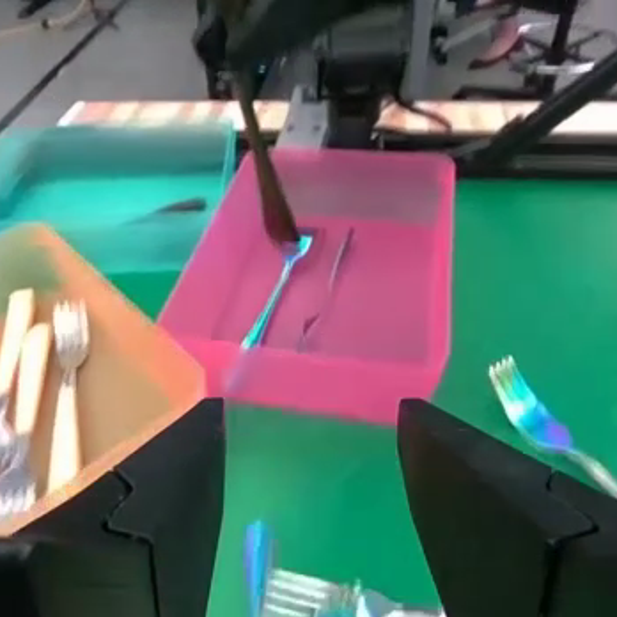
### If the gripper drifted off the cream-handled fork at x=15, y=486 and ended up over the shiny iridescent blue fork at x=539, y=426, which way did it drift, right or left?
right

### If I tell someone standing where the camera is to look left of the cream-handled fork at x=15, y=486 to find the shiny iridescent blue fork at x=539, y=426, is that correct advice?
no

